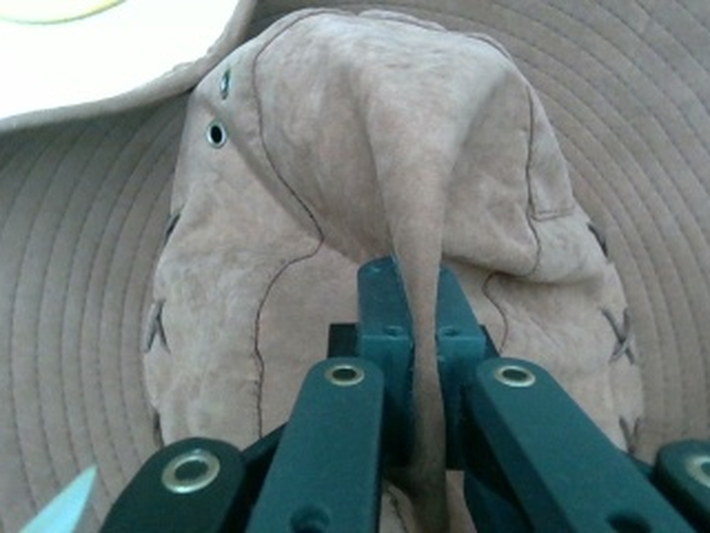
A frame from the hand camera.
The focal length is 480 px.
Give me the depth of the surface at 21,41. No need to be exact. Use a full sentence.

The distance from the camera to the surface at 21,41 is 26 cm.

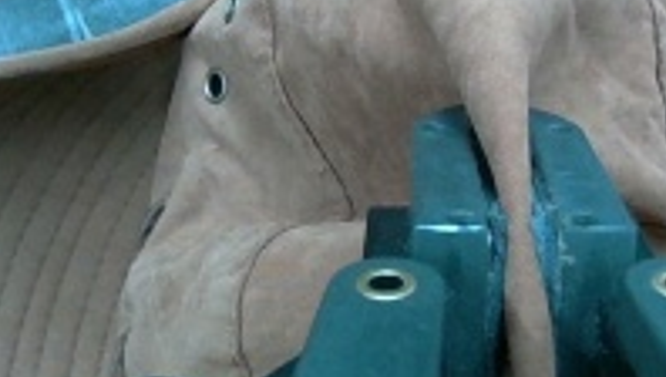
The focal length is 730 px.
Give me the depth of the surface at 607,260. No need to be exact. Use a full sentence.

The distance from the camera to the surface at 607,260 is 8 cm.

